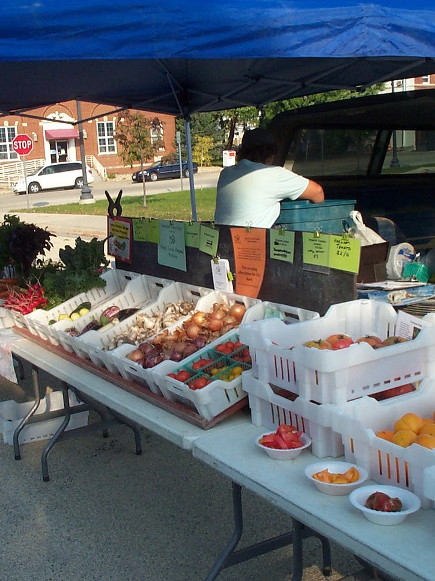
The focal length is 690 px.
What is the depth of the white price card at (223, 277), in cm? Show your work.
Opposite edges: (220, 258), (224, 292)
True span ≈ 20.4 cm
Apparent span = √((224 - 220)² + (292 - 258)²) = 34 px
Distance from the camera = focal length × true span / apparent span = 690 × 20.4 / 34 = 414.0 cm
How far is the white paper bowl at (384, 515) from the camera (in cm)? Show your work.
Opposite edges: (349, 502), (420, 502)
True span ≈ 21.3 cm
Apparent span = 420 - 349 = 71 px
Distance from the camera = focal length × true span / apparent span = 690 × 21.3 / 71 = 207.0 cm
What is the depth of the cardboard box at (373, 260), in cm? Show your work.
Opposite edges: (373, 244), (373, 282)
True span ≈ 24.3 cm
Apparent span = 282 - 244 = 38 px
Distance from the camera = focal length × true span / apparent span = 690 × 24.3 / 38 = 441.2 cm
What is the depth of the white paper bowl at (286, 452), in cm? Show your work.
Opposite edges: (254, 441), (310, 443)
True span ≈ 20.3 cm
Apparent span = √((310 - 254)² + (443 - 441)²) = 56 px
Distance from the camera = focal length × true span / apparent span = 690 × 20.3 / 56 = 250.1 cm
